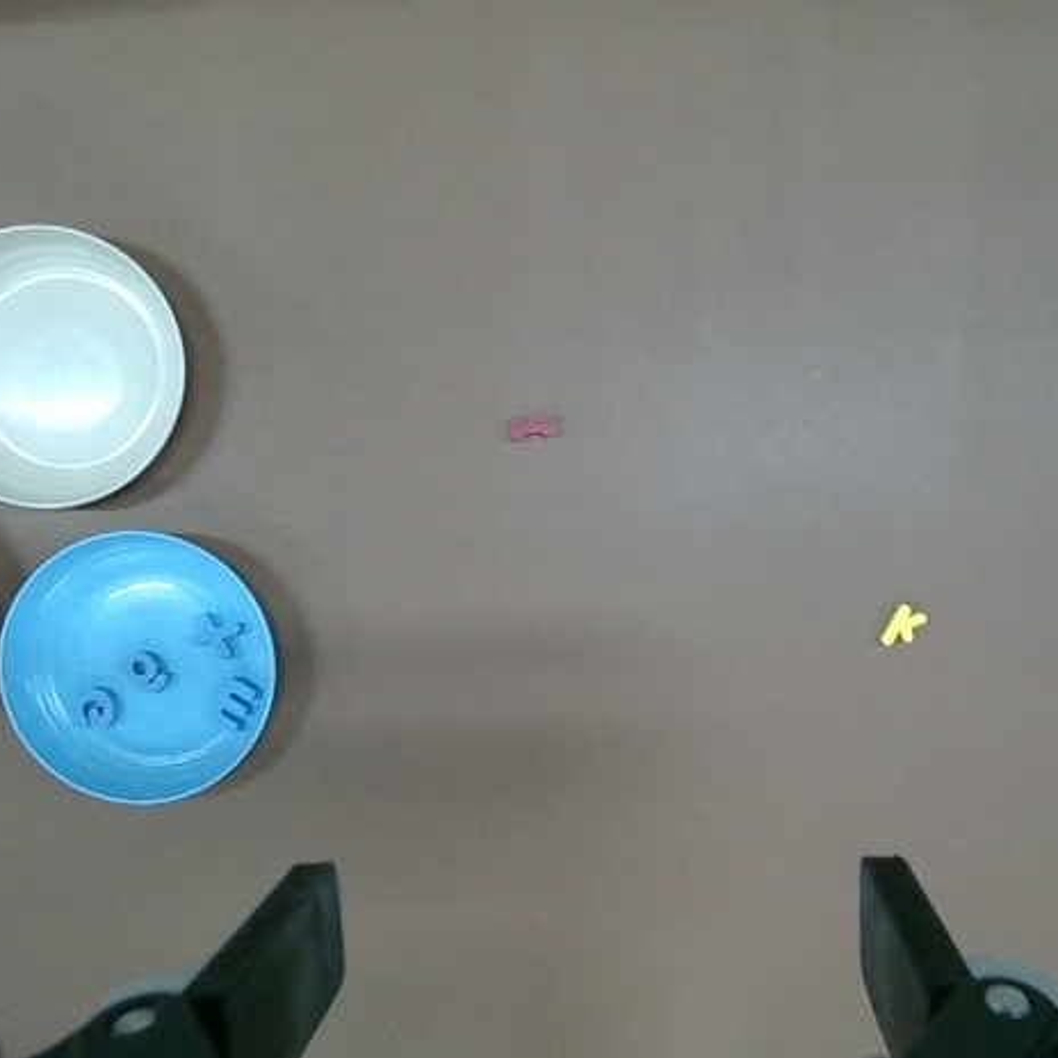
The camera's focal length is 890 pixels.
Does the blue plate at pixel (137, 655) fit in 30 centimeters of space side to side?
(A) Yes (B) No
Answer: (A)
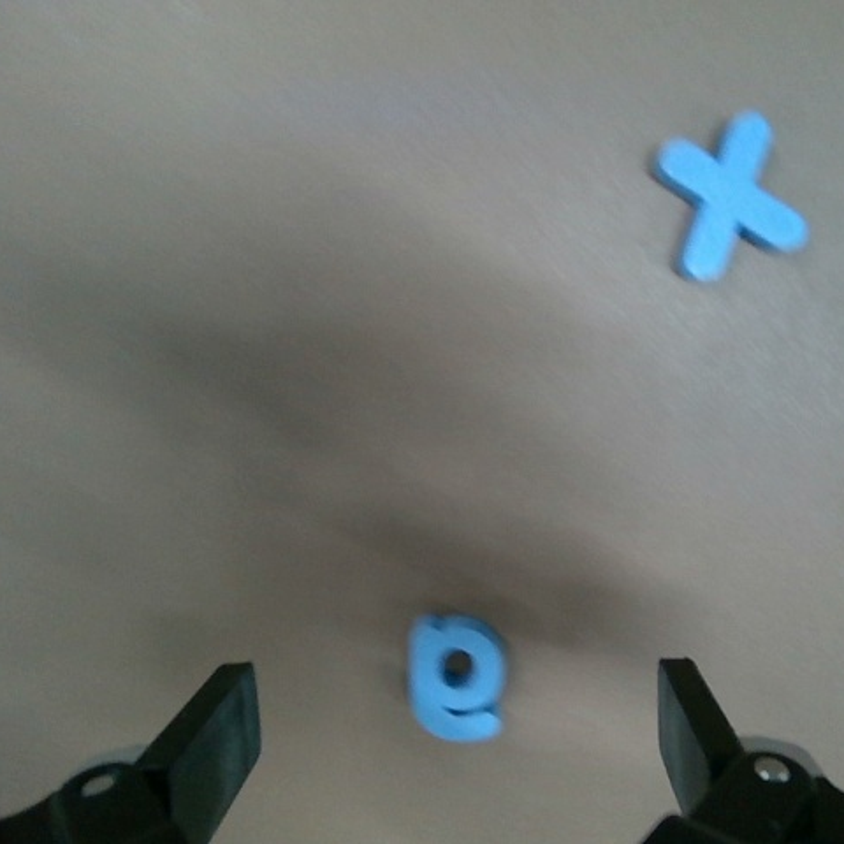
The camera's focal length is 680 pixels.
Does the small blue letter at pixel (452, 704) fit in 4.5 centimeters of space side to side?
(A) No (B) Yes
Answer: (B)
